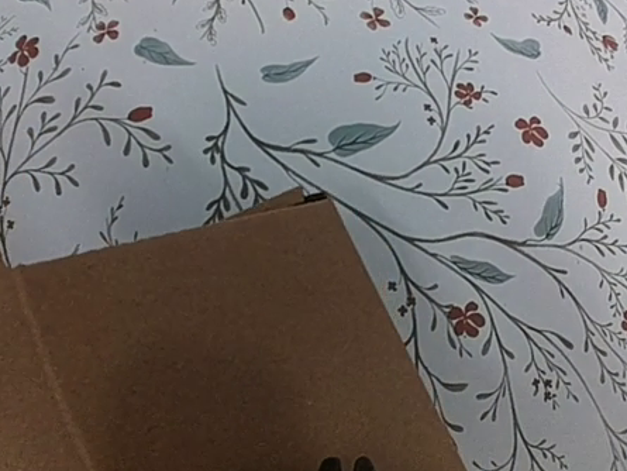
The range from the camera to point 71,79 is 20 cm.
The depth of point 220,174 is 19 cm.
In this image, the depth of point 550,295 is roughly 19 cm.
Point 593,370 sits 18 cm from the camera.
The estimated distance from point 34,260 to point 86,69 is 9 cm.
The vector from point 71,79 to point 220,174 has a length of 9 cm.
